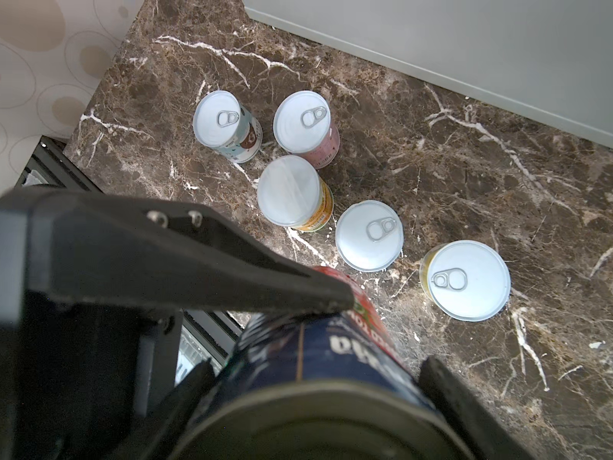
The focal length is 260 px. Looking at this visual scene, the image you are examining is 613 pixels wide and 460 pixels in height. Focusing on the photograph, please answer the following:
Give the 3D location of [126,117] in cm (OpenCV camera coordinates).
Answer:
(-33.2, -19.5, 49.2)

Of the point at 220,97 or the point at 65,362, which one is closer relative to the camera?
the point at 65,362

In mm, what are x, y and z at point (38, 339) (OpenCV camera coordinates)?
(-64, 24, 65)

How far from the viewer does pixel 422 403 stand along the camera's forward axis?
59mm

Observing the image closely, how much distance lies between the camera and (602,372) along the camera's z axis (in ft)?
0.847

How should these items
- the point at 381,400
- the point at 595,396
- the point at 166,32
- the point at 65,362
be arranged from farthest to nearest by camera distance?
the point at 166,32, the point at 595,396, the point at 65,362, the point at 381,400

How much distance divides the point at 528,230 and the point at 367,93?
0.261m

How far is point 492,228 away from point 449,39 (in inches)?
8.03

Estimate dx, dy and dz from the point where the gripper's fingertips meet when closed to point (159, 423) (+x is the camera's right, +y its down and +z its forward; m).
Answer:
(-0.035, -0.011, -0.038)

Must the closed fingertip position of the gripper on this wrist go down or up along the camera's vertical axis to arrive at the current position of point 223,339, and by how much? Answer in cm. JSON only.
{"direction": "down", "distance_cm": 10.4}

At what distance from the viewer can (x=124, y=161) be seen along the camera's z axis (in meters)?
0.484

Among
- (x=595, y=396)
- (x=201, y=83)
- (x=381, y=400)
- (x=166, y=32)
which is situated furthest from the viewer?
(x=166, y=32)

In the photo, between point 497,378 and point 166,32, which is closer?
point 497,378

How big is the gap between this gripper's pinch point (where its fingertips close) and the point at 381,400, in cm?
5.0

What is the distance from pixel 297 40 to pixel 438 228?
0.339 metres

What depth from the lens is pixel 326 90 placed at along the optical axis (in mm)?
378

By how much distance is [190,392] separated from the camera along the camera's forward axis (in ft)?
0.207

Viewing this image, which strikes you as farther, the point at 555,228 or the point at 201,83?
the point at 201,83

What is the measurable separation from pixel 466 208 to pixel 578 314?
6.14 inches

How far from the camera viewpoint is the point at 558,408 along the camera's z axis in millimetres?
267

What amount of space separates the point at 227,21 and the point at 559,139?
51.6 centimetres

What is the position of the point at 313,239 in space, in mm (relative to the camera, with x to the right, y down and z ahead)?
(12, 13, 366)

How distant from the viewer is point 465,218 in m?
0.309

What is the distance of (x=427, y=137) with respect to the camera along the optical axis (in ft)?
1.082

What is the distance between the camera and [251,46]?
42.3 centimetres

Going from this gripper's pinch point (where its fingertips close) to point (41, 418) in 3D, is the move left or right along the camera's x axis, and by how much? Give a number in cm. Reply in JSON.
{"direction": "left", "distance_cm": 7.1}

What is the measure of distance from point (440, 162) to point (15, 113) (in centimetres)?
75.2
